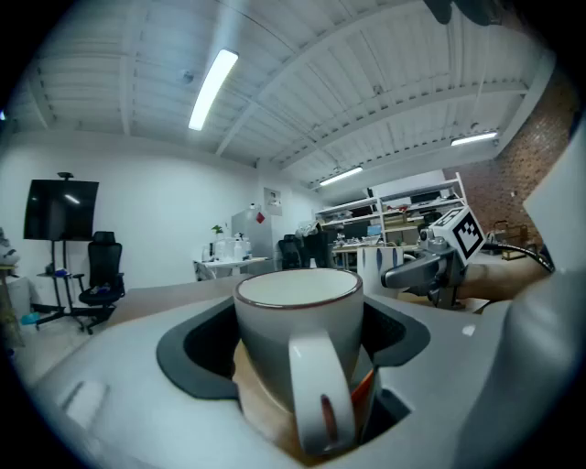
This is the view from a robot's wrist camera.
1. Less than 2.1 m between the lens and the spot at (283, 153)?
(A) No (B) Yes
(A)
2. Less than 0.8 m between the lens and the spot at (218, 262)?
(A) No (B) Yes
(A)
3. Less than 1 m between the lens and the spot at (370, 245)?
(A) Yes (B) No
(B)
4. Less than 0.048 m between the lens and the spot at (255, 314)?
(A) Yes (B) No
(B)
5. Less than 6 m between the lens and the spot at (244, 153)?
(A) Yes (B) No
(A)
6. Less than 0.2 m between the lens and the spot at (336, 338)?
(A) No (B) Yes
(B)
